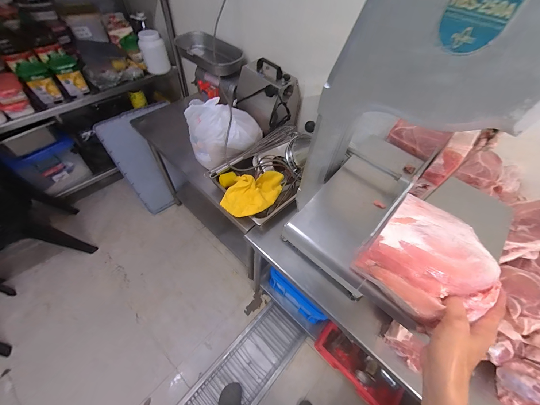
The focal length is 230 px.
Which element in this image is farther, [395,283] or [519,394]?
[519,394]

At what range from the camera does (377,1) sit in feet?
0.971

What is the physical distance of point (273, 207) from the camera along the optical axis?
0.951 metres

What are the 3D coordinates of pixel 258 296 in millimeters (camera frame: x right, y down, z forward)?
(-83, 660, 1601)

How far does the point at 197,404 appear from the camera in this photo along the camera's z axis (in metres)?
1.294

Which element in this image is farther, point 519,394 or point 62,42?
point 62,42

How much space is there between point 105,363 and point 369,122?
1.880 m

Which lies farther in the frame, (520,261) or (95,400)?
(95,400)

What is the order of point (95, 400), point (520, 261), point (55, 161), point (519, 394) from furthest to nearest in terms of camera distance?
point (55, 161) > point (95, 400) > point (520, 261) > point (519, 394)

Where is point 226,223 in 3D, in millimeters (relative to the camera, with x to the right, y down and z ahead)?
(-329, 161, 1728)

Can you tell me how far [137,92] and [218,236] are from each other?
1.269 metres

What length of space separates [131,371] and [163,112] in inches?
61.51

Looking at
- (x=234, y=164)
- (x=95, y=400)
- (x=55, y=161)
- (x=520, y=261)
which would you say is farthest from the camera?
(x=55, y=161)

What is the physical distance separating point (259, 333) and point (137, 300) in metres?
0.856

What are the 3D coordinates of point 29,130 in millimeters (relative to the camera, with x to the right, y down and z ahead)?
(-1563, -470, 1484)

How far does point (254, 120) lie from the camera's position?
3.677 ft

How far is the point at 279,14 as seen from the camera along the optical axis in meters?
1.559

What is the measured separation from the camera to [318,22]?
1.583 meters

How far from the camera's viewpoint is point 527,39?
0.756ft

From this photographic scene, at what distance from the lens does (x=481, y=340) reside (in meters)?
0.305

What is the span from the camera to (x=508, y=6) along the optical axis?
0.227 m

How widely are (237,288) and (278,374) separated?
1.842 feet

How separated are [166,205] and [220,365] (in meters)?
1.291
